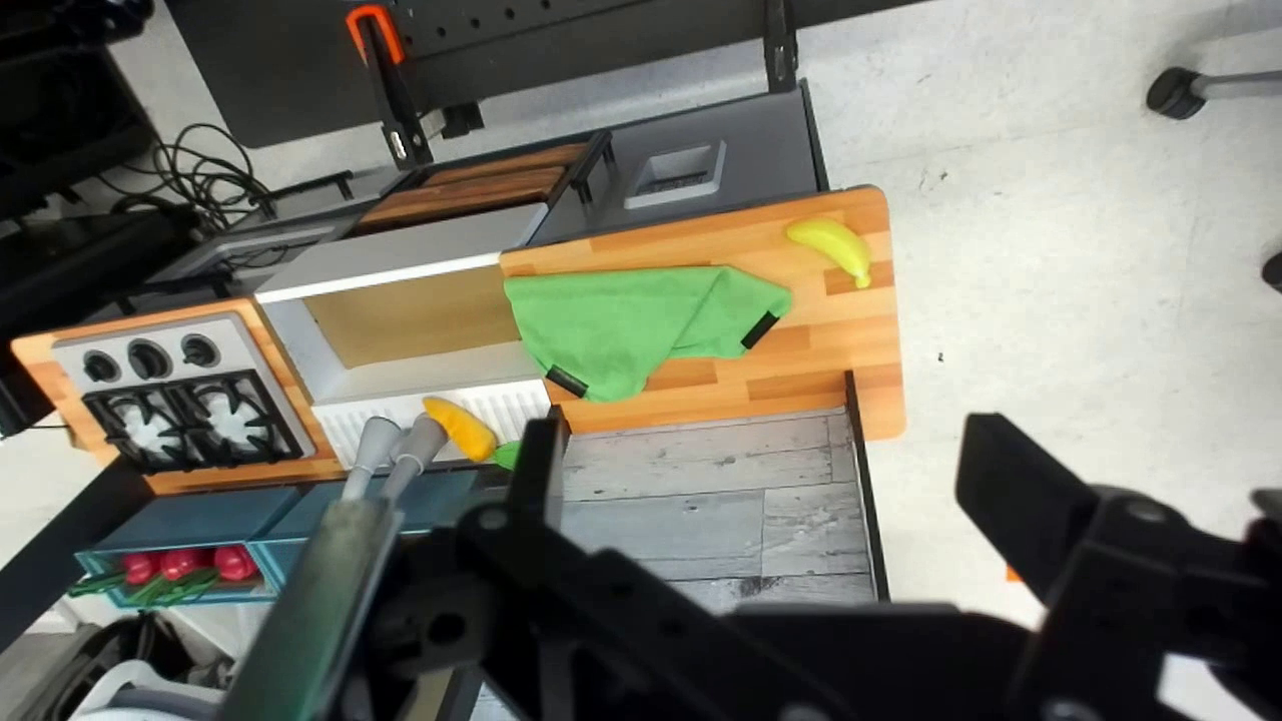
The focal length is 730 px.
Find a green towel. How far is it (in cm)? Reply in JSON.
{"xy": [631, 324], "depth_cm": 76.4}
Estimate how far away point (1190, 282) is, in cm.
125.0
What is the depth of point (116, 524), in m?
1.07
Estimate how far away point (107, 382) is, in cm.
100.3
